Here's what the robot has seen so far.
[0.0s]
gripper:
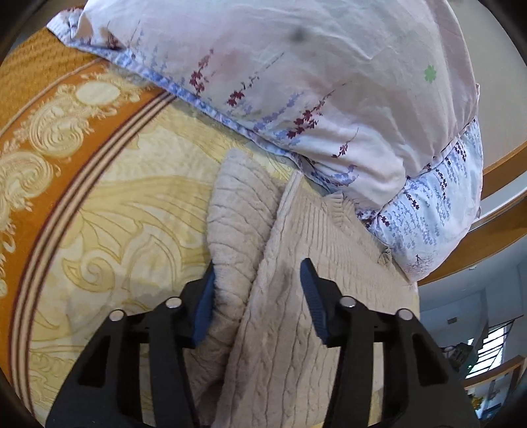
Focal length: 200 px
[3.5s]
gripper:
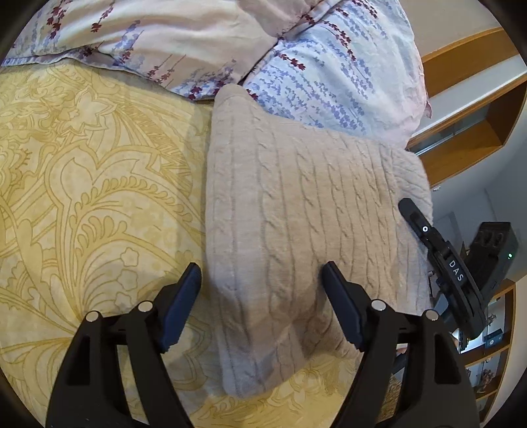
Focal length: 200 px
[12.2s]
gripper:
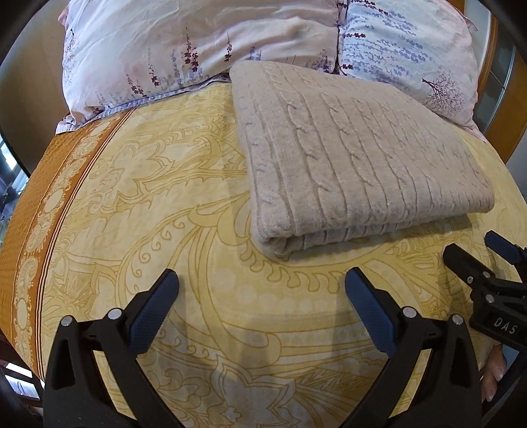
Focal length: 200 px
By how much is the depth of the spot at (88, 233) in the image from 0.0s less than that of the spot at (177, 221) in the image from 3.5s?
53 mm

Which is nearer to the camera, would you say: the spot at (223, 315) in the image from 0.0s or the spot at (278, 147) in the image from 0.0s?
the spot at (223, 315) in the image from 0.0s

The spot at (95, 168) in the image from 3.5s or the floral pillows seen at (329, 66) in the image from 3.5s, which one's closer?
the spot at (95, 168) in the image from 3.5s

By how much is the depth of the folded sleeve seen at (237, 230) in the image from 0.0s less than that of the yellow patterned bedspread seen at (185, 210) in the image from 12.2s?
20 mm

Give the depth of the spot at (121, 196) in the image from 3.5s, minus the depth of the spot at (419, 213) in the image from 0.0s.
-184 mm

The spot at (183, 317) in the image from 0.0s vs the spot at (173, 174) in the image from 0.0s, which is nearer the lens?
the spot at (183, 317) in the image from 0.0s

